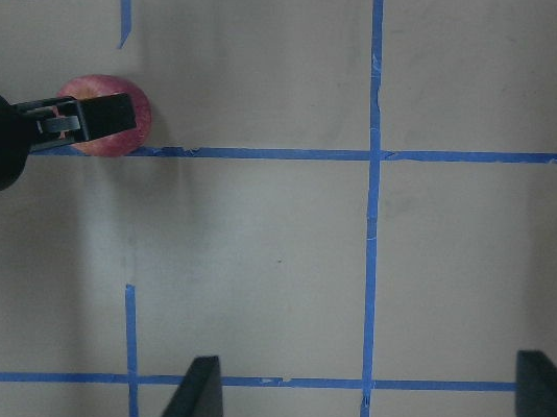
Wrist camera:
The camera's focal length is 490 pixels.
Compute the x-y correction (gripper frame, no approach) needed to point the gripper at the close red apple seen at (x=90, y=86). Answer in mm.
Shift 223 mm to the left and 119 mm up.
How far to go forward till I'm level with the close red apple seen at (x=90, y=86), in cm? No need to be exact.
Roughly 28 cm.
